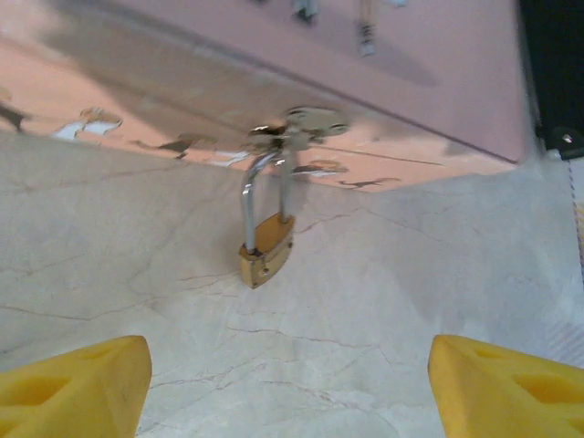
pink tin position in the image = column 438, row 65
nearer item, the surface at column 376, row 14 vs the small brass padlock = surface at column 376, row 14
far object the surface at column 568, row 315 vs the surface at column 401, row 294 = surface at column 568, row 315
